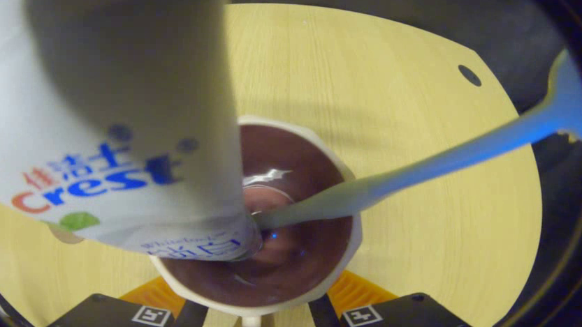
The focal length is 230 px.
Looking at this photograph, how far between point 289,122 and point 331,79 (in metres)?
0.082

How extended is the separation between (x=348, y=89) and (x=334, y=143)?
0.259 ft

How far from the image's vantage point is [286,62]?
0.773 feet

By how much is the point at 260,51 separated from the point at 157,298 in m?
0.285

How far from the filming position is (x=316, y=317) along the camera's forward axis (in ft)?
0.240

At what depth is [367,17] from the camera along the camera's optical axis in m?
0.311

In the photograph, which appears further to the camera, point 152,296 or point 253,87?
point 253,87

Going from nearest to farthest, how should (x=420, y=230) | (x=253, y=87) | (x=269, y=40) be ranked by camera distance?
1. (x=420, y=230)
2. (x=253, y=87)
3. (x=269, y=40)

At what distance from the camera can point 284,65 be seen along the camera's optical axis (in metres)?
0.233

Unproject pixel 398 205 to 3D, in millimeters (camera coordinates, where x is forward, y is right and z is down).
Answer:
(178, 95, 41)

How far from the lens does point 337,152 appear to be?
0.632 ft

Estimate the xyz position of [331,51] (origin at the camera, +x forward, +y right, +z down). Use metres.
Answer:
(0.250, 0.057, -0.160)

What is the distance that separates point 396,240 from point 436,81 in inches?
9.91

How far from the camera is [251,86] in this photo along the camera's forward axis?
8.55 inches

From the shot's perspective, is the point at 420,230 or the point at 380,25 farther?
the point at 380,25

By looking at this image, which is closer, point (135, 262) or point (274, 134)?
point (274, 134)

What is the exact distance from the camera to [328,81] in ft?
0.744

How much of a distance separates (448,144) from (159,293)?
0.952 feet

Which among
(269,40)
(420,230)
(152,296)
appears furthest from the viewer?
(269,40)

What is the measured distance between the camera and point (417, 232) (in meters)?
0.169

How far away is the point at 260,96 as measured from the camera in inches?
8.39

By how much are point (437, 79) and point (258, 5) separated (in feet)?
1.072

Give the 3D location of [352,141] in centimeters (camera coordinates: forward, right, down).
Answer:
(19.8, 5.6, -2.2)
